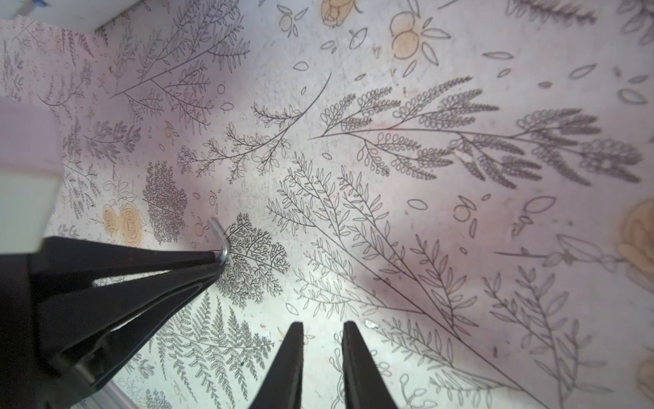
How far is pixel (489, 166) from me, looking through this camera? No need to be exact.
=> Around 90 millimetres
Where along the depth axis is pixel (602, 357), counting from the camera? No need to be exact.
=> Around 82 millimetres
Is the camera more than 60 millimetres away from pixel (397, 278)? Yes or no?
=> Yes
delta depth pixel (243, 60) vs pixel (509, 274)? No need to be exact.
=> Around 47 millimetres
